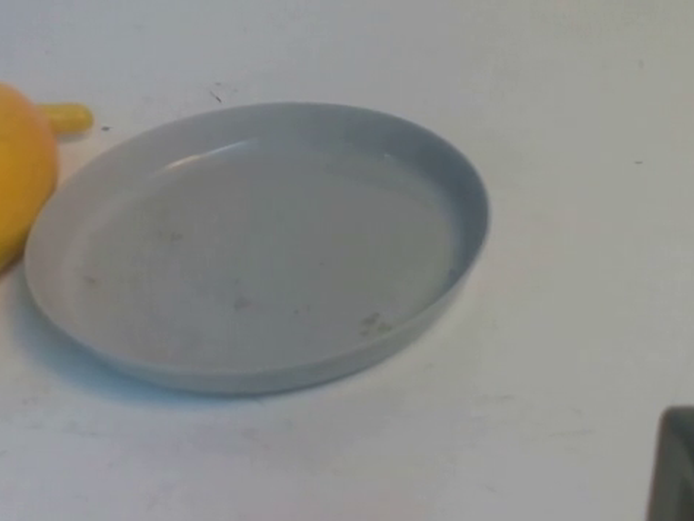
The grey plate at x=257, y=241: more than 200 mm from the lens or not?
yes
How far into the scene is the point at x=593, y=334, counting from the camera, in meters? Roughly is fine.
0.32 m
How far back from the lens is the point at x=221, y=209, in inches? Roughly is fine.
15 in
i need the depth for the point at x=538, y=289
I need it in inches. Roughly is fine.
13 in
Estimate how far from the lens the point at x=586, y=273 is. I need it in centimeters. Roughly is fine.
35 cm
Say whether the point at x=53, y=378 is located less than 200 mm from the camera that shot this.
no
